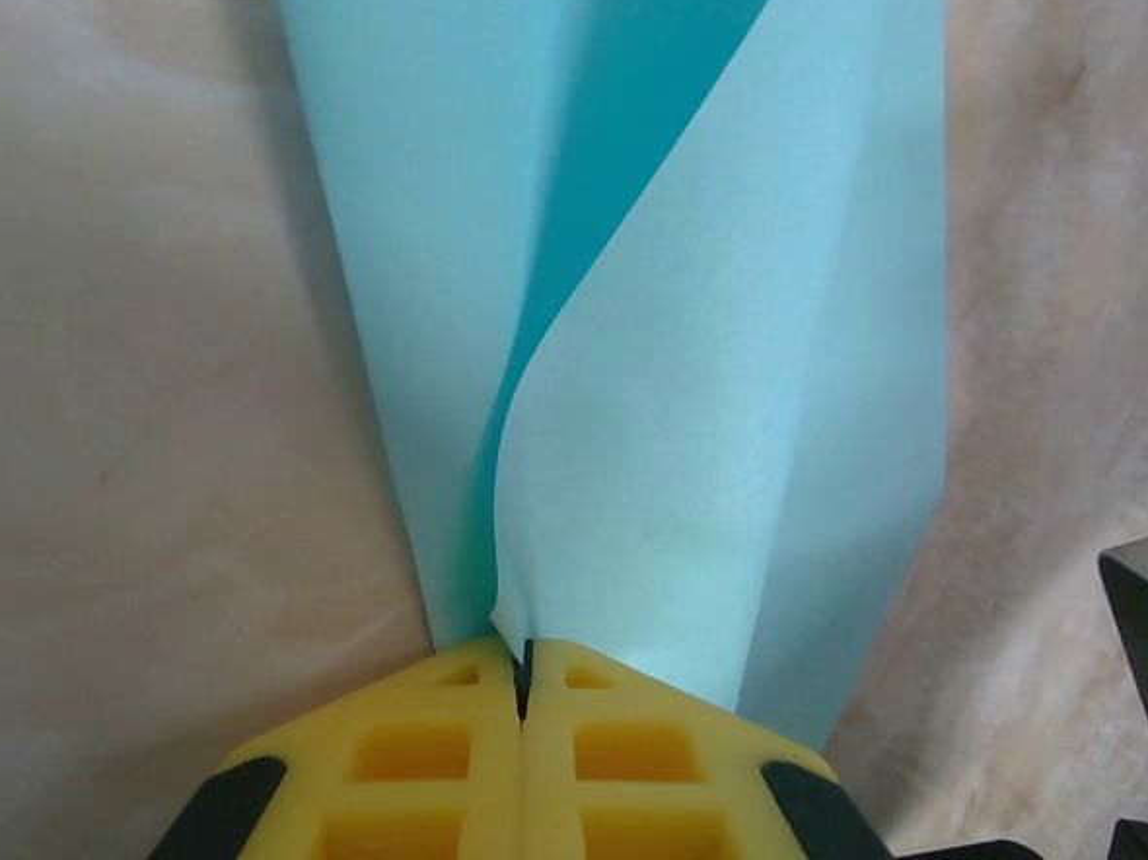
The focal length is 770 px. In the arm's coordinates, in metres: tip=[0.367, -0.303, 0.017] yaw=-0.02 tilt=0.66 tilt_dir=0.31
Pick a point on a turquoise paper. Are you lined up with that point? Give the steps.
Turquoise paper: at (631, 160)
Spot straight below the gripper: (510, 668)
Error right in the picture ≈ 0.014 m
Error up in the picture ≈ 0.061 m
Picture right, in the arm's axes = (cos(yaw), sin(yaw)) = (cos(-0.02), sin(-0.02)) = (1.000, -0.020)
Picture up, in the arm's axes = (-sin(yaw), cos(yaw)) = (0.020, 1.000)
Move = error right × picture right + error up × picture up = 0.014 × (1.000, -0.020) + 0.061 × (0.020, 1.000) = (0.015, 0.061) m
Target = tip + move = (0.367, -0.303) + (0.015, 0.061) = (0.382, -0.242) m
Length of the move = √(0.015² + 0.061²) = 0.063 m
Lined up (within 0.02 m)? 0.063 ≥ 0.02, so no
